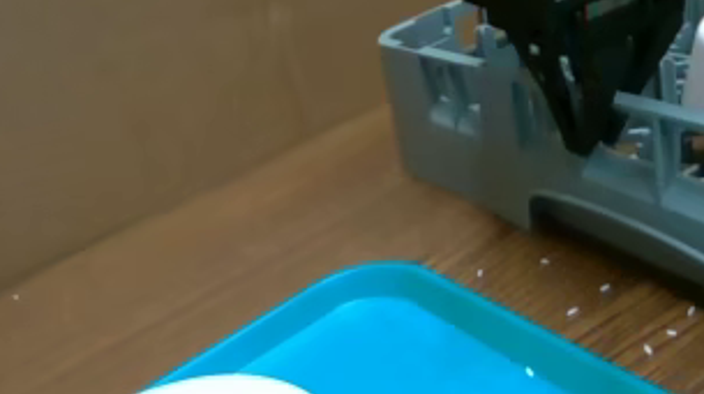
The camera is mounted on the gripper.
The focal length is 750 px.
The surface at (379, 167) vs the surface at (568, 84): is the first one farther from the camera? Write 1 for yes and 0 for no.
1
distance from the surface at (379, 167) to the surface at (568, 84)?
About 28.0 centimetres
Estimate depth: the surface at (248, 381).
About 38.1 centimetres
